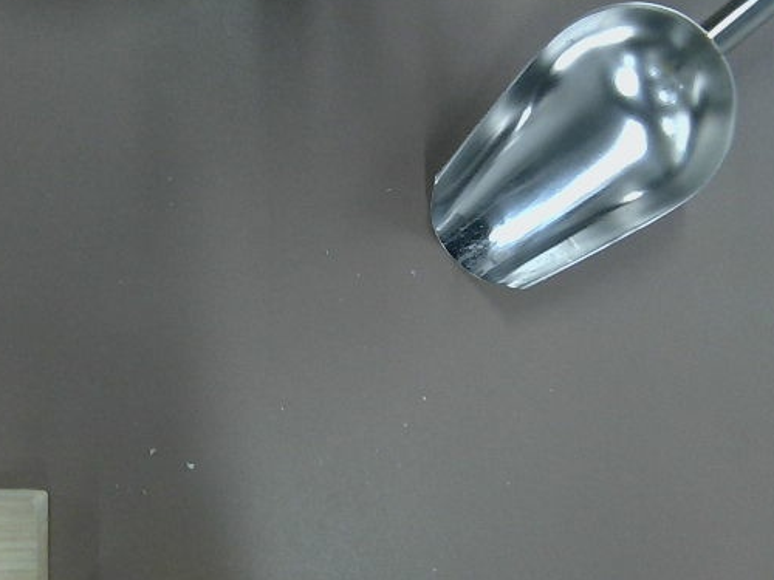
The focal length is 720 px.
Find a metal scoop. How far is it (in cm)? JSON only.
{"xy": [585, 143], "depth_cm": 33.9}
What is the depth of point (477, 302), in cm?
36.2
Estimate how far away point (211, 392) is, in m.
0.349
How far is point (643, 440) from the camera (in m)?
0.372
